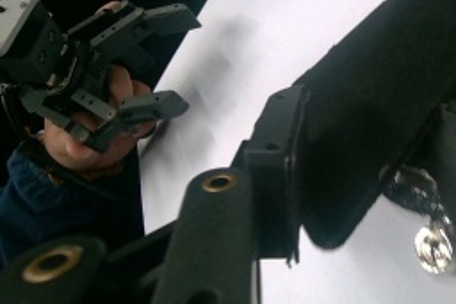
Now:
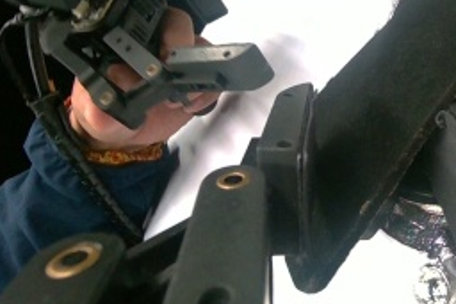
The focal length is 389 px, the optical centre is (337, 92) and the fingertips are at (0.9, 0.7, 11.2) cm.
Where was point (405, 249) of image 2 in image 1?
[408, 213]
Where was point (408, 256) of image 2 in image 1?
[411, 220]
